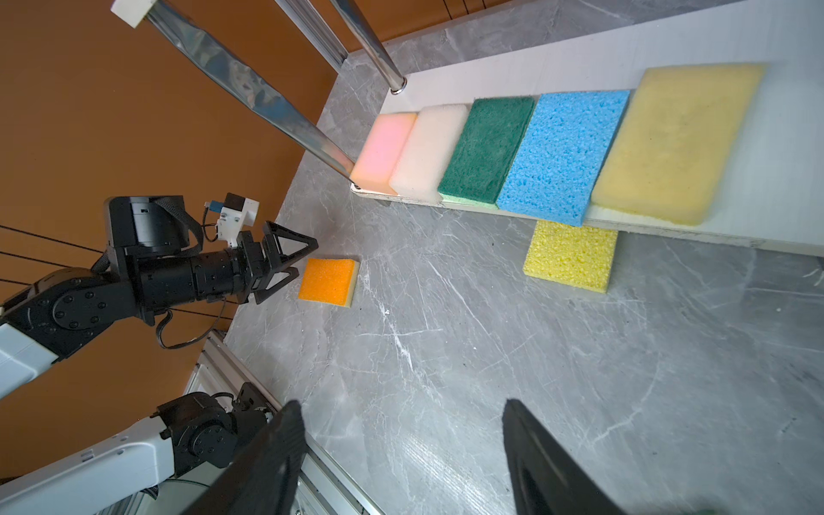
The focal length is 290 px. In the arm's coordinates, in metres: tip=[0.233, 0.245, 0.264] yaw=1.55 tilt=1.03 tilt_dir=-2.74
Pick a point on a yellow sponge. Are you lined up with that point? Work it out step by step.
Yellow sponge: pixel (571, 256)
Going straight down, the gripper lands at: (540, 398)
Gap right in the picture ≈ 0.055 m
Gap up in the picture ≈ 0.123 m
Picture right, in the arm's axes = (cos(yaw), sin(yaw)) = (cos(1.55), sin(1.55)) = (0.021, 1.000)
Picture up, in the arm's axes = (-sin(yaw), cos(yaw)) = (-1.000, 0.021)
Move = gap right × picture right + gap up × picture up = 0.055 × (0.021, 1.000) + 0.123 × (-1.000, 0.021) = (-0.122, 0.058) m
Target = tip + move = (0.233, 0.245) + (-0.122, 0.058) = (0.111, 0.303) m
Length of the move = √((-0.122)² + 0.058²) = 0.135 m
Lined up (within 0.02 m)? 0.135 ≥ 0.02, so no
